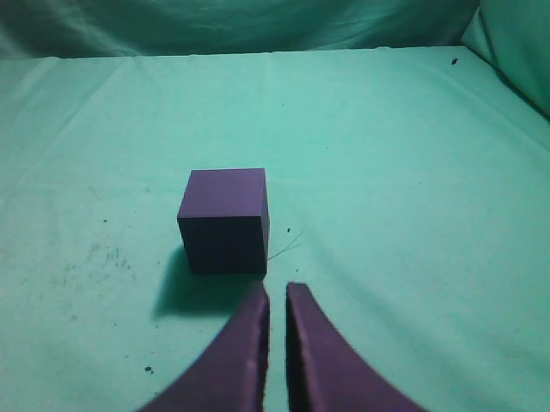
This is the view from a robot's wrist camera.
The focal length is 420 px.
<question>Give an estimate of the distance between the spot at pixel (85,349) and the cube block located at (225,220). [millimetres] Number only.</question>
<answer>116</answer>
<question>Give an estimate of the distance between the spot at pixel (106,386) and the spot at pixel (145,205). [millimetres] Number only.</question>
<answer>162</answer>
<question>Give an estimate of the distance between the spot at pixel (479,334) and the spot at pixel (310,322). [millimetres] Number only.</question>
<answer>200</answer>
<question>Give an estimate of the distance between the spot at pixel (446,272) and the spot at pixel (41,193). [millimetres] Number only.</question>
<answer>353</answer>
<question>What's the range from the camera to the cube block located at (225,220), in millimetres? Number only.</question>
<answer>267</answer>
<question>For my depth test, please say which of the spot at pixel (41,193) and the spot at pixel (310,322) is the farther object.</question>
<answer>spot at pixel (41,193)</answer>
